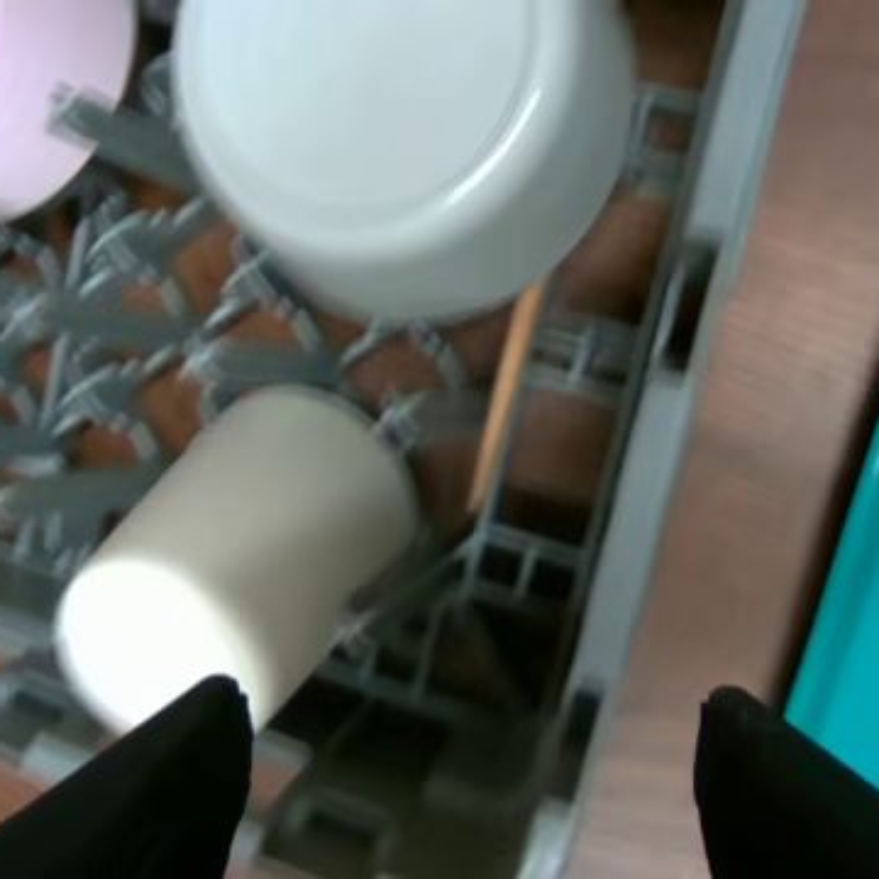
[request] To keep away from the small cup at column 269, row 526, should the gripper head left or head right?
[reply] right
[request] Compared to the small cup, is the white bowl at column 406, row 125 more to the left or to the right in this photo?
[reply] right
[request] When the small cup is moved to the white bowl at column 406, row 125, is the motion up or down in the image?
[reply] up
[request] Will moving the gripper forward by 44 mm overshoot the small cup at the fingertips? (yes/no)
[reply] no
